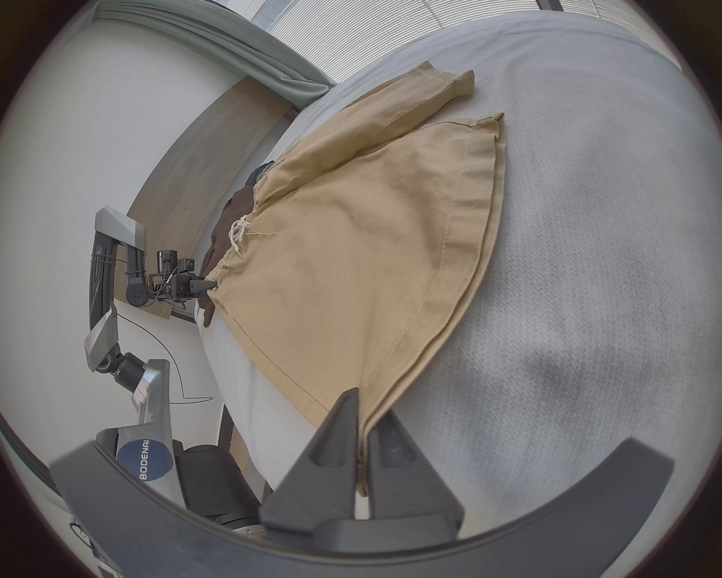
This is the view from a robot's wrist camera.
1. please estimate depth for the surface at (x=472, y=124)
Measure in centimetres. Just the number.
11.0
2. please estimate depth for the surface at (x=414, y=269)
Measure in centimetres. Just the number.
10.8
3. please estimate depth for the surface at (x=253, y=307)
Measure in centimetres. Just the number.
21.3
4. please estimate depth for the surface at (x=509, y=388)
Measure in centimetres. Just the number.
6.1
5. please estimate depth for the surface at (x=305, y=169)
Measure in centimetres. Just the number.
22.6
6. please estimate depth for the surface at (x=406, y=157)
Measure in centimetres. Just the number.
13.5
